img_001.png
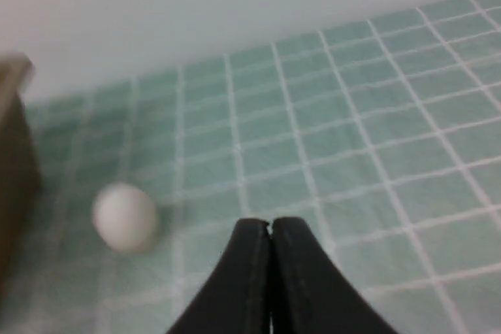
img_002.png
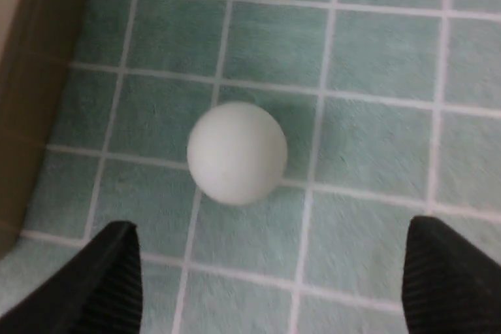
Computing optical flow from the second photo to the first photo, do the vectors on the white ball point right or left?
Left
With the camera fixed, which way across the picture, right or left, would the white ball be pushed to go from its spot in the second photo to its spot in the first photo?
Left
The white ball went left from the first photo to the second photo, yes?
No
